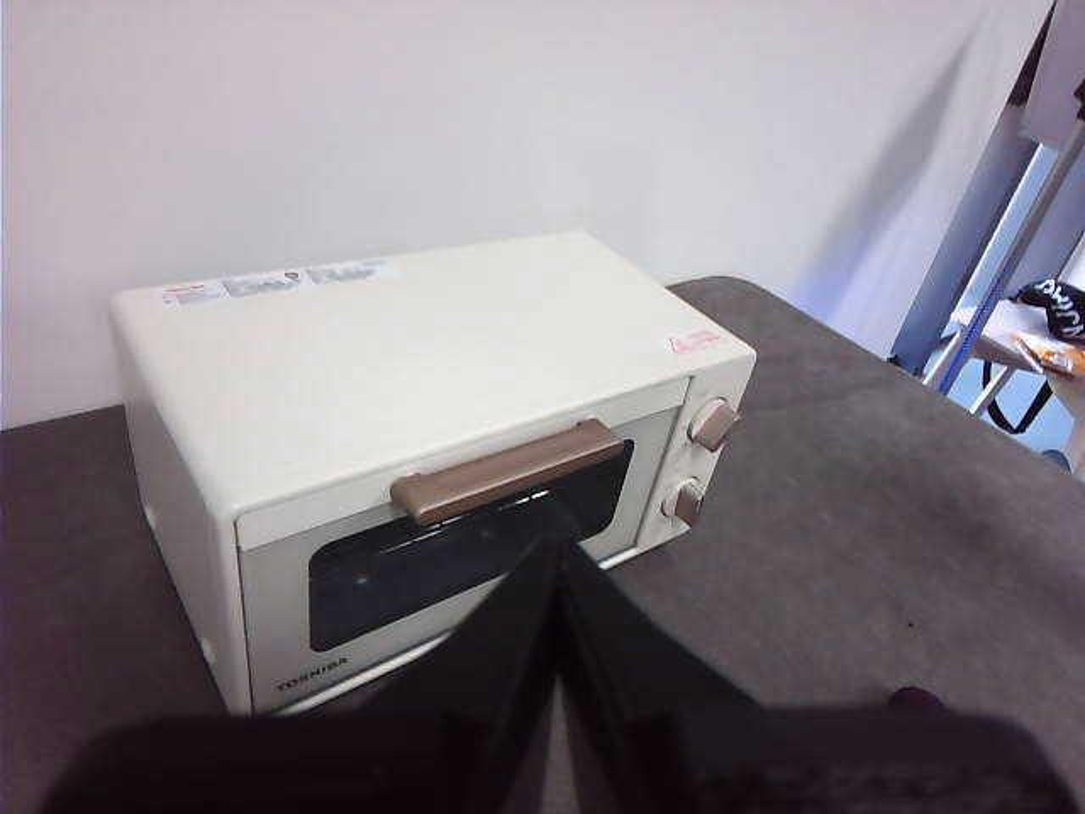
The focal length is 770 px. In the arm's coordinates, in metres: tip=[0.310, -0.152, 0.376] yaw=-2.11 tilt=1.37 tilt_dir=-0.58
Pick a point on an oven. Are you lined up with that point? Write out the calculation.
Oven: pixel (433, 448)
Going straight down, the gripper lands: below the picture
Gap right in the picture ≈ -0.041 m
Gap up in the picture ≈ 0.231 m
Picture right, in the arm's axes = (cos(yaw), sin(yaw)) = (cos(-2.11), sin(-2.11)) = (-0.513, -0.858)
Picture up, in the arm's axes = (-sin(yaw), cos(yaw)) = (0.858, -0.513)
Move = gap right × picture right + gap up × picture up = -0.041 × (-0.513, -0.858) + 0.231 × (0.858, -0.513) = (0.219, -0.083) m
Goal = tip + move = (0.310, -0.152) + (0.219, -0.083) = (0.529, -0.235) m
Distance to move = √(0.219² + (-0.083)²) = 0.234 m
Lined up (within 0.02 m)? 0.234 ≥ 0.02, so no
